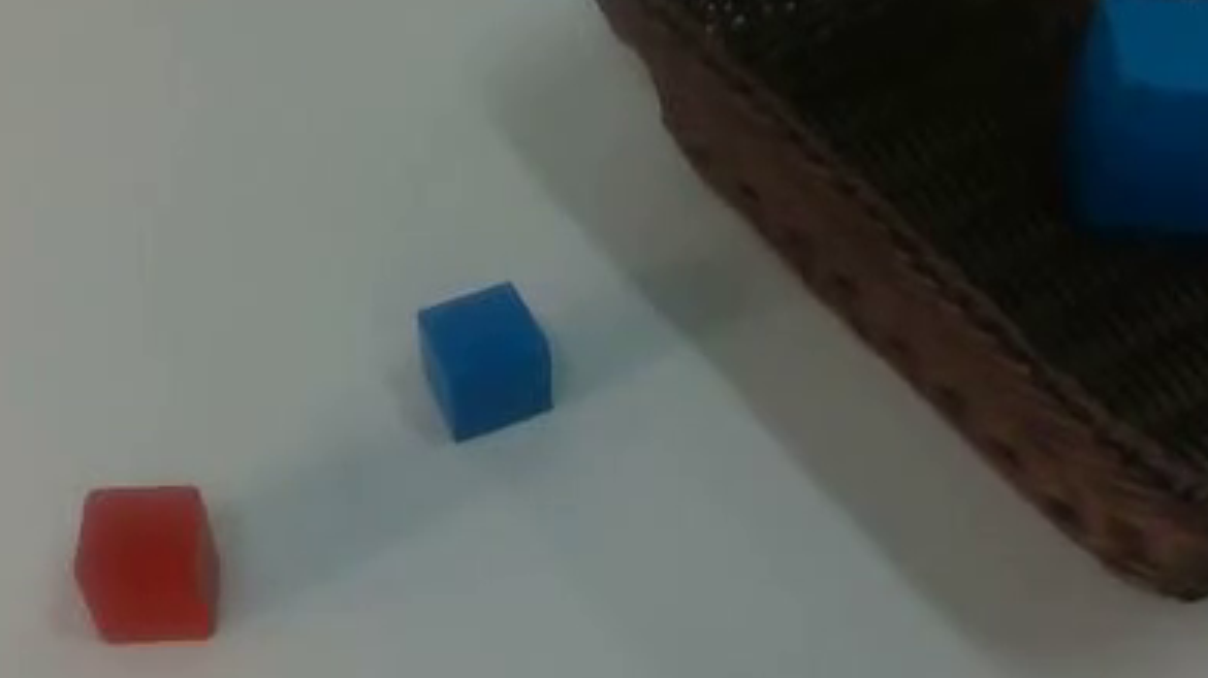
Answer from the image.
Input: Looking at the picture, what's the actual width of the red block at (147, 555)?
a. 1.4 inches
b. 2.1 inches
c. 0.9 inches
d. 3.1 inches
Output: a
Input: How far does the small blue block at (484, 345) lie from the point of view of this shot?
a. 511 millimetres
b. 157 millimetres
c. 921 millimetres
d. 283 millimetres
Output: a
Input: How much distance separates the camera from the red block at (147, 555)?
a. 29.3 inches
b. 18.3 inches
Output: b
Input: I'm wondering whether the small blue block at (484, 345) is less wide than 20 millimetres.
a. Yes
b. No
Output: b
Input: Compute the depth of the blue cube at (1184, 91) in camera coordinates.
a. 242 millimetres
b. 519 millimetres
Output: b
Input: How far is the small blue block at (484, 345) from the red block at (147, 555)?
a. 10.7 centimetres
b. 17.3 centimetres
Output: a
